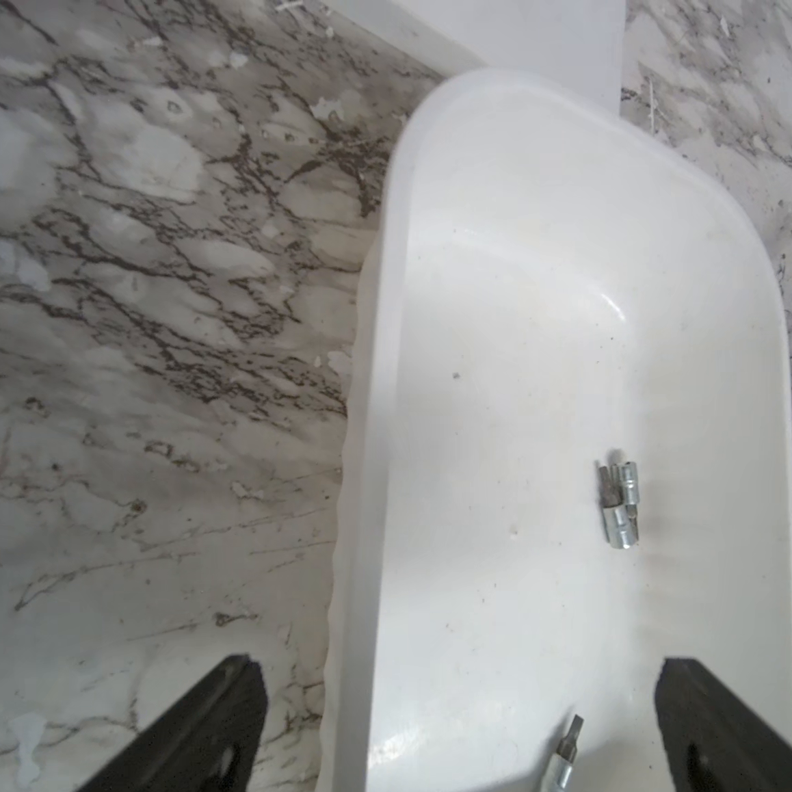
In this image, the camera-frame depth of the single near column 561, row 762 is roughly 19 cm.
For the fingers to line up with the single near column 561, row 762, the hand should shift 4 cm to the right.
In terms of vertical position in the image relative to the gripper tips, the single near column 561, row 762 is further down.
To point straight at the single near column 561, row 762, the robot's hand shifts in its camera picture down.
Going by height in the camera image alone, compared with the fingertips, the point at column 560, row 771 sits lower.
